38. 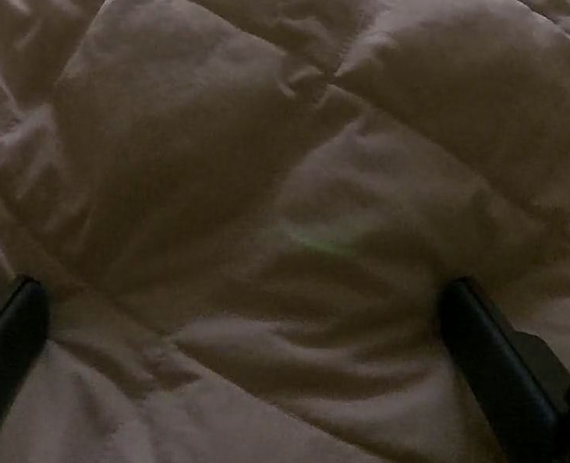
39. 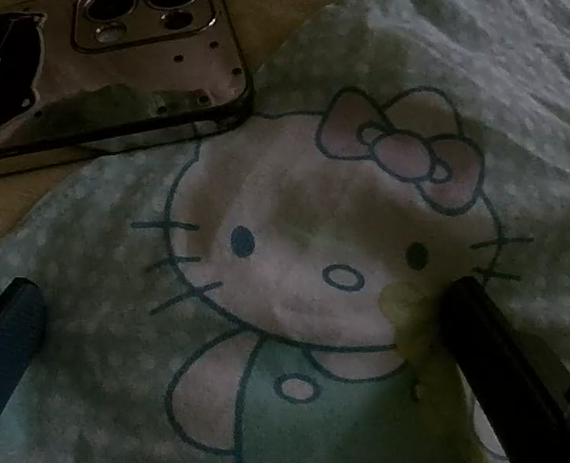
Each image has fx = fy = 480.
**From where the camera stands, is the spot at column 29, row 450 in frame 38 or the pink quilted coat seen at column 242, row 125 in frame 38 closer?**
The spot at column 29, row 450 in frame 38

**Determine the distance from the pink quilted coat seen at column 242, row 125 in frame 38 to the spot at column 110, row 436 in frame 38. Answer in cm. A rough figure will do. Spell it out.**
Seven centimetres

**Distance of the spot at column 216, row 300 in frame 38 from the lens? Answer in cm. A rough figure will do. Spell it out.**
Nine centimetres

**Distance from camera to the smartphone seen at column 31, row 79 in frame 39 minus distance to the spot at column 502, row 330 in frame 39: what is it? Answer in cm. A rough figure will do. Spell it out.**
Four centimetres

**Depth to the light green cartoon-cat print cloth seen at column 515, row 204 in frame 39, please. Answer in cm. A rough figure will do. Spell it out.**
Eleven centimetres

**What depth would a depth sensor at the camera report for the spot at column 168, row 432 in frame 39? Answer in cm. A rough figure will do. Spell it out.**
Nine centimetres

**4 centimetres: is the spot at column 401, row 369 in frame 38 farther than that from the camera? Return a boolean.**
True

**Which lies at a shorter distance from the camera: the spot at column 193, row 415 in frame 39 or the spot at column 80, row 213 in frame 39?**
The spot at column 193, row 415 in frame 39

